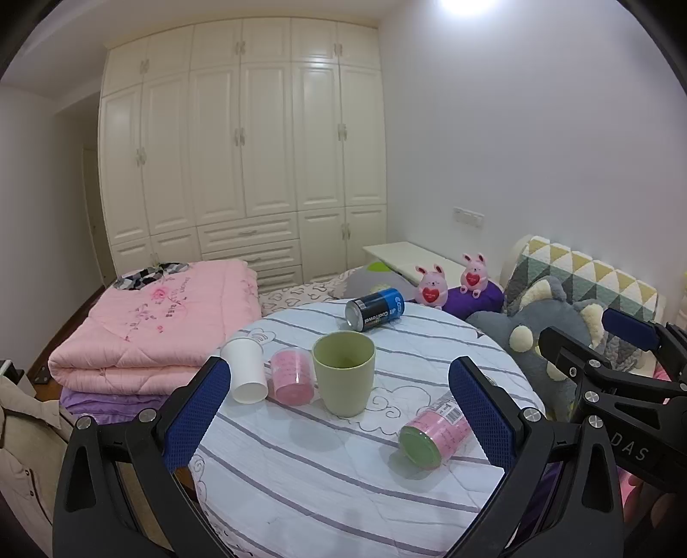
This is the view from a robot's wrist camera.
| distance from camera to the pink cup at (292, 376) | 13.2 inches |
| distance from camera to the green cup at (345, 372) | 11.1 inches |
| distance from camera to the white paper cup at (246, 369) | 13.4 inches |
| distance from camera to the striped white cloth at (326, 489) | 8.7 inches |
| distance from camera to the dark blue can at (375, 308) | 19.8 inches |
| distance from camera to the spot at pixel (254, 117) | 63.3 inches |
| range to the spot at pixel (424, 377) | 15.1 inches |
